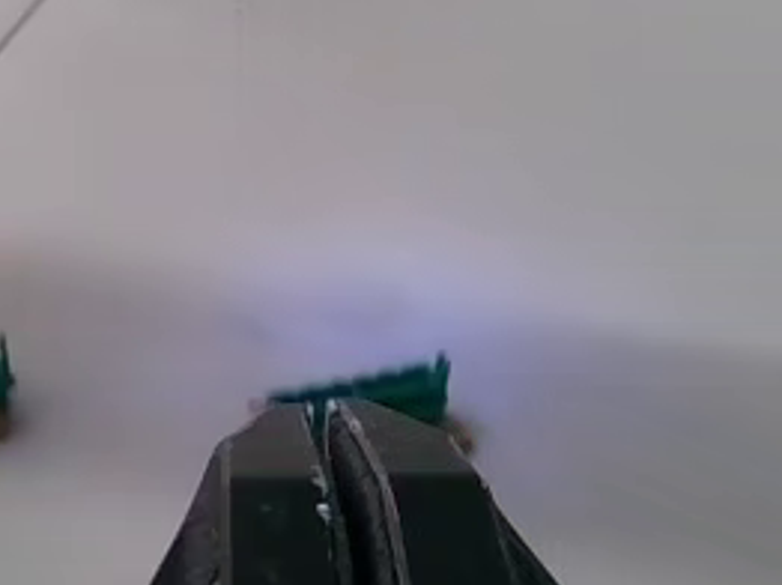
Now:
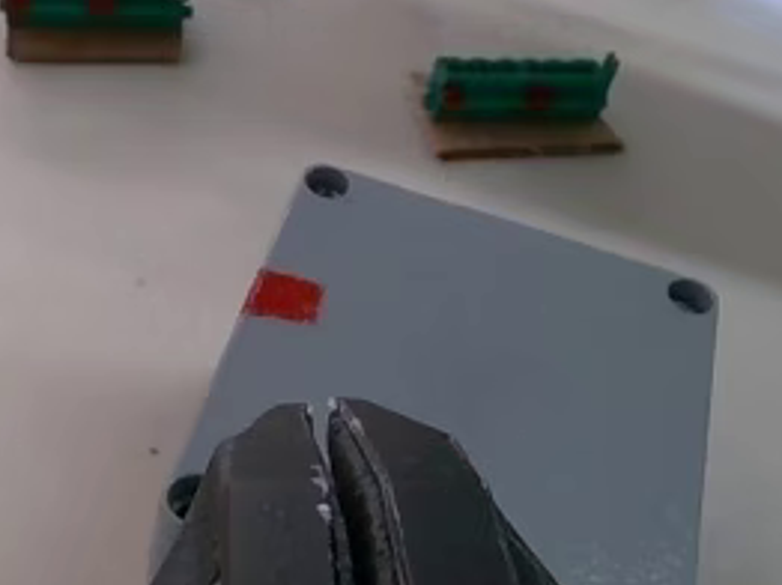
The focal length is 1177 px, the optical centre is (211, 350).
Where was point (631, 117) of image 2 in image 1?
[472, 403]
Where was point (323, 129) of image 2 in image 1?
[164, 484]
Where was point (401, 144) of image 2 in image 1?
hidden
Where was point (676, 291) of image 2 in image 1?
out of view
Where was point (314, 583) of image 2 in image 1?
on the gripper
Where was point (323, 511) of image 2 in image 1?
on the gripper
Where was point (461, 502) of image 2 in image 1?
on the gripper
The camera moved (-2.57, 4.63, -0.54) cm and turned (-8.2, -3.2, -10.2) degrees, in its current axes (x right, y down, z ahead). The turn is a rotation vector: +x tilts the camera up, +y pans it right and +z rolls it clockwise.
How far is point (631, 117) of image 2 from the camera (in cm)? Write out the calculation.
In image 1: (472, 403)
Lens distortion: small
With the camera's turn undone = (472, 403) rotated by (8.2, 3.2, 10.2) degrees = (543, 287)
Disparity in y = 287 - 117 = 170 px
Pixels from centre = 287 - 350 = -63 px
Depth = (focal length · move down - pixels from centre · move ahead) / disparity = (1177 · 4.63 - (-63) · (-0.54)) / 170 = (5449.51 - 34.02) / 170 = 5415.49 / 170 = 31.9 cm
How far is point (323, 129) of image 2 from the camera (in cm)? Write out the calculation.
In image 1: (164, 484)
Lens distortion: small
With the camera's turn undone = (164, 484) rotated by (8.2, 3.2, 10.2) degrees = (222, 311)
Disparity in y = 311 - 129 = 182 px
Pixels from centre = 311 - 350 = -39 px
Depth = (focal length · move down - pixels from centre · move ahead) / disparity = (1177 · 4.63 - (-39) · (-0.54)) / 182 = (5449.51 - 21.06) / 182 = 5428.45 / 182 = 29.8 cm
